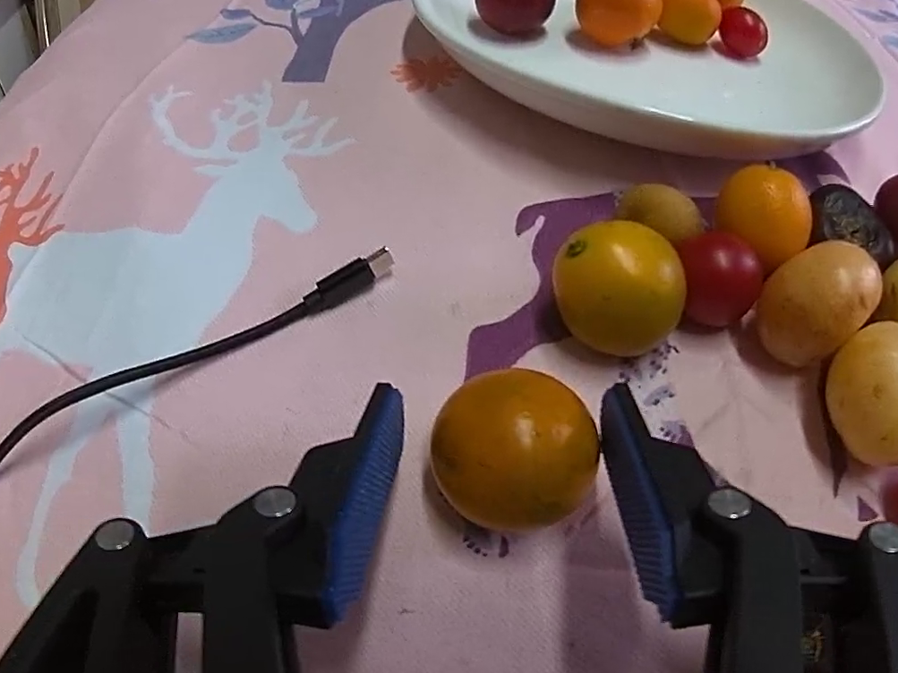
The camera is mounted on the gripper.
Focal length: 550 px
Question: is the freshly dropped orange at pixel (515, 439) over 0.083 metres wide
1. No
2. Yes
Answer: 1

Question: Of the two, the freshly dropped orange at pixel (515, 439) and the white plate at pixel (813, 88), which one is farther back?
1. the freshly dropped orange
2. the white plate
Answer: 2

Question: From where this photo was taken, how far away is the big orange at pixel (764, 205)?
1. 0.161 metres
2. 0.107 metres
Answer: 1

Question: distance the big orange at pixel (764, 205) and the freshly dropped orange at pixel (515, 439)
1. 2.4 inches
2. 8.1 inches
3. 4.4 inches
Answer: 3

